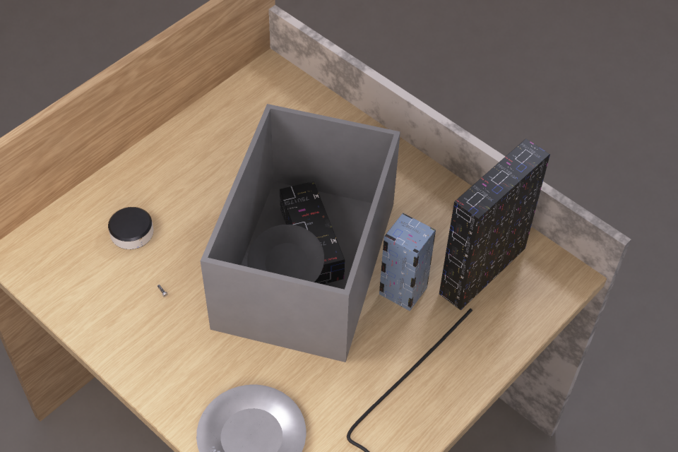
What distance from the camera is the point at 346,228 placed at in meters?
2.145

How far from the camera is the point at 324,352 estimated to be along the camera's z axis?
6.419 ft

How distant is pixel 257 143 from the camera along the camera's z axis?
2001 millimetres

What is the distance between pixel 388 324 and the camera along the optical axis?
6.609 ft

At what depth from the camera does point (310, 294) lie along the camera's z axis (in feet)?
5.964

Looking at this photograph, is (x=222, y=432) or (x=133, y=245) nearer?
(x=222, y=432)

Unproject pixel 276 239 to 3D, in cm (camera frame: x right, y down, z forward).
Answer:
(-11.7, 2.5, 202.5)

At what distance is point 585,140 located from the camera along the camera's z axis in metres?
3.207

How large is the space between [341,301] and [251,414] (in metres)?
0.270

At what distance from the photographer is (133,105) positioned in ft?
7.198

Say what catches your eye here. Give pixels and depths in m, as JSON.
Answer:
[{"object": "can", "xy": [131, 227], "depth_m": 2.096}]

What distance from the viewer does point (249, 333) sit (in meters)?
1.974

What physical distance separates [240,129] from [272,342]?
539mm

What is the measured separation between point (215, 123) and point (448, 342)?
0.715 metres

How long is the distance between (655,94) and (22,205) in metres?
2.039

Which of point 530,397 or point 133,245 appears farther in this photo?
point 530,397

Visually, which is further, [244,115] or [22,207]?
[244,115]

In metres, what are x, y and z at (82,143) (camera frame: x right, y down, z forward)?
(-0.509, -0.163, 2.140)
